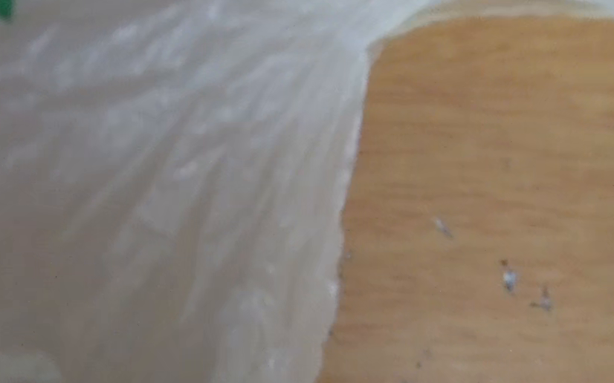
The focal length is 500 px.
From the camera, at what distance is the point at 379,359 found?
0.100m

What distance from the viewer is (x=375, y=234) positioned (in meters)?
0.099

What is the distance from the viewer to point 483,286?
10.3 centimetres

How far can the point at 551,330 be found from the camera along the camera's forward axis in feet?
0.343

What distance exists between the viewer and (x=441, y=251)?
10.1 cm

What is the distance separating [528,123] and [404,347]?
1.72 inches

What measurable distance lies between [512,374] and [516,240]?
2.5cm

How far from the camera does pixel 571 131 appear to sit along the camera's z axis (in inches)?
4.10

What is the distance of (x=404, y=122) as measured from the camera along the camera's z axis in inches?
3.91

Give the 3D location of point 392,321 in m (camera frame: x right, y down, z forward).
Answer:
(0.016, 0.024, 0.100)

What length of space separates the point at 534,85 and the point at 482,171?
16 millimetres

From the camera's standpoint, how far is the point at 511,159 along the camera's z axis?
4.04 inches

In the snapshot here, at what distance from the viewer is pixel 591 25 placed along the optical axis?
0.103m

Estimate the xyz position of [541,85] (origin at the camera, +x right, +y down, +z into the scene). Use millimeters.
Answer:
(39, -16, 103)

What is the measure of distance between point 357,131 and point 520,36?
0.101 feet

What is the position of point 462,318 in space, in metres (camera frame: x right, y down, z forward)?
(0.029, 0.024, 0.102)

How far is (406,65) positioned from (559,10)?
2.6 centimetres

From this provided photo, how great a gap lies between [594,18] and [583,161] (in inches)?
0.88
